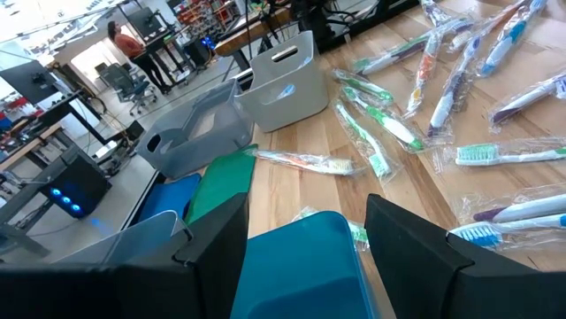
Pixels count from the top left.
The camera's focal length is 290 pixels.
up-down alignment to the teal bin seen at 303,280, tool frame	Down 11.5 centimetres
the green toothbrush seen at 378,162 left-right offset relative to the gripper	Right 8.9 centimetres
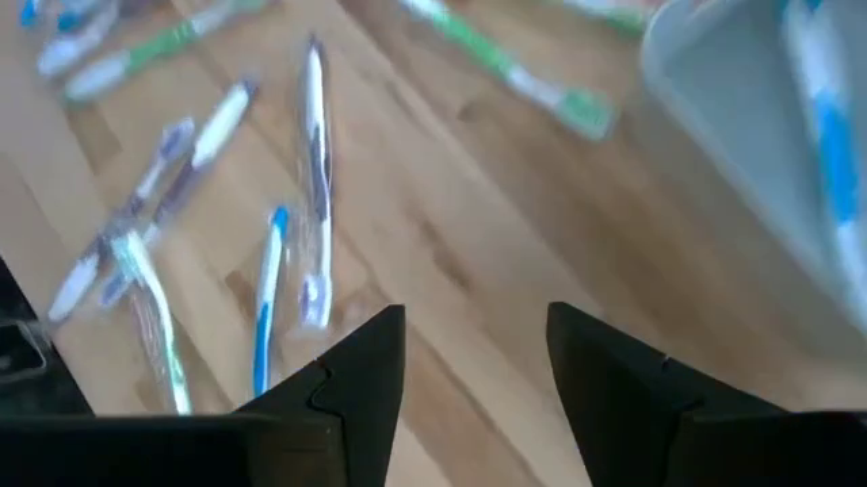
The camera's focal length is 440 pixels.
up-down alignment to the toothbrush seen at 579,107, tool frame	Up 4.1 centimetres
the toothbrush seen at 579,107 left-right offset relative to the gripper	Right 6.6 centimetres
